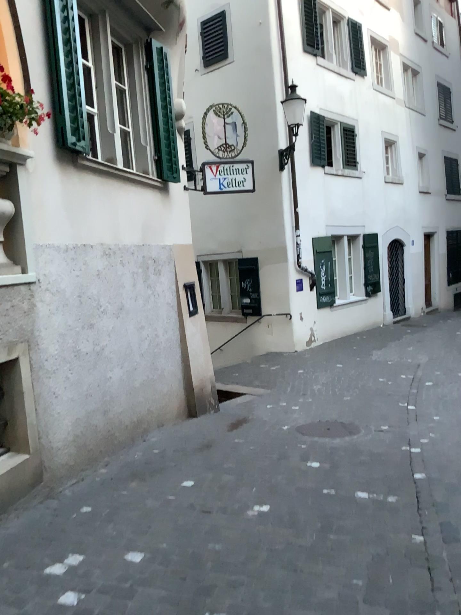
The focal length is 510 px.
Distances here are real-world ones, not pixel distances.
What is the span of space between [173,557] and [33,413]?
1488mm

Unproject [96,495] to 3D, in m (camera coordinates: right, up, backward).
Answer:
(-0.95, -1.39, -3.66)

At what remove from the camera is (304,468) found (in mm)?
4180

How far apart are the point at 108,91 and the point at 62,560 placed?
12.9 ft

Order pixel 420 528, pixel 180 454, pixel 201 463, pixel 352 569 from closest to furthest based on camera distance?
pixel 352 569 → pixel 420 528 → pixel 201 463 → pixel 180 454

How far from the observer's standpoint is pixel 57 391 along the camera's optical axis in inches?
152

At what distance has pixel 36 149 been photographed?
12.4 ft

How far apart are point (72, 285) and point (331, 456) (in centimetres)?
264

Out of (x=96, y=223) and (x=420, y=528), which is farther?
(x=96, y=223)

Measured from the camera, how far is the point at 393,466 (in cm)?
419

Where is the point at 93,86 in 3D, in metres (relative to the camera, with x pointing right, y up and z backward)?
(-1.18, 1.86, -4.45)

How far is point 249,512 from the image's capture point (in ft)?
10.9

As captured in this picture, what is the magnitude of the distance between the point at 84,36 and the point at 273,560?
414 cm

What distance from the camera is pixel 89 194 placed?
4457mm

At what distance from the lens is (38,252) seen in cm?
376

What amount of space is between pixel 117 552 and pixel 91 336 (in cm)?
202

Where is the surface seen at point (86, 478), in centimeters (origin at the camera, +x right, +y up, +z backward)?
(-113, -140, -403)

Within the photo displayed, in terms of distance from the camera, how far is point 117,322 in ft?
16.0

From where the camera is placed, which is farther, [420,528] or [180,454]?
[180,454]

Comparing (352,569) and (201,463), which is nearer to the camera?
(352,569)

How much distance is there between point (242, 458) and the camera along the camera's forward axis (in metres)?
4.46

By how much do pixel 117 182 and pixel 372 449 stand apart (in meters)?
3.47

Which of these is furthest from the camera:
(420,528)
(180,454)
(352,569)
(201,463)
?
(180,454)
